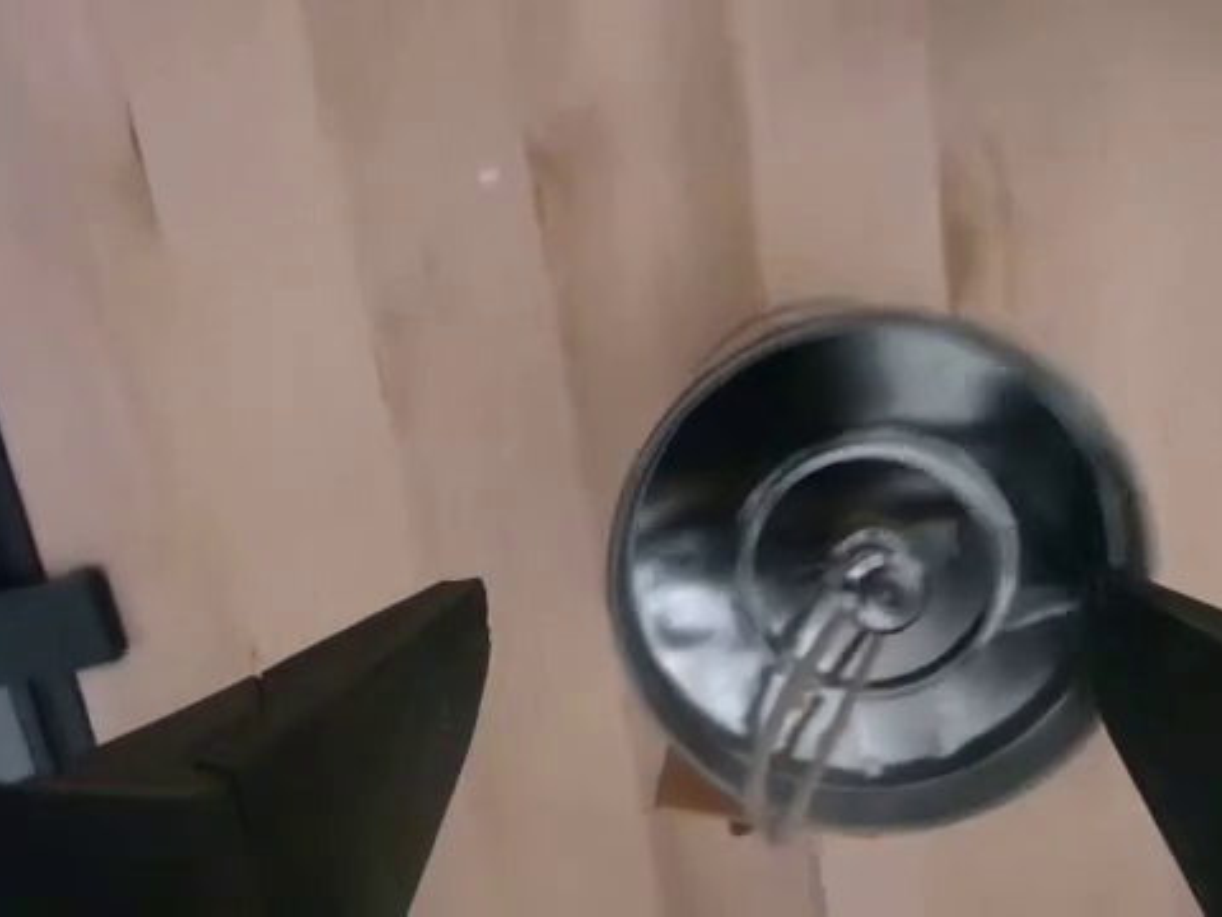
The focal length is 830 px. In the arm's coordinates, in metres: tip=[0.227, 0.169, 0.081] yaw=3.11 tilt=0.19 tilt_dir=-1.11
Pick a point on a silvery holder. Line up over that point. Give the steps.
Silvery holder: at (861, 599)
Where the gripper would land: (793, 581)
Gap right in the picture ≈ 0.009 m
Gap up in the picture ≈ -0.002 m
Picture right, in the arm's axes = (cos(yaw), sin(yaw)) = (cos(3.11), sin(3.11)) = (-1.000, 0.032)
Picture up, in the arm's axes = (-sin(yaw), cos(yaw)) = (-0.032, -1.000)
Move = gap right × picture right + gap up × picture up = 0.009 × (-1.000, 0.032) + (-0.002) × (-0.032, -1.000) = (-0.009, 0.002) m
Target = tip + move = (0.227, 0.169) + (-0.009, 0.002) = (0.218, 0.171) m
Length of the move = √((-0.009)² + 0.002²) = 0.009 m
Lined up before the move (within 0.02 m)? 0.009 < 0.02, so yes
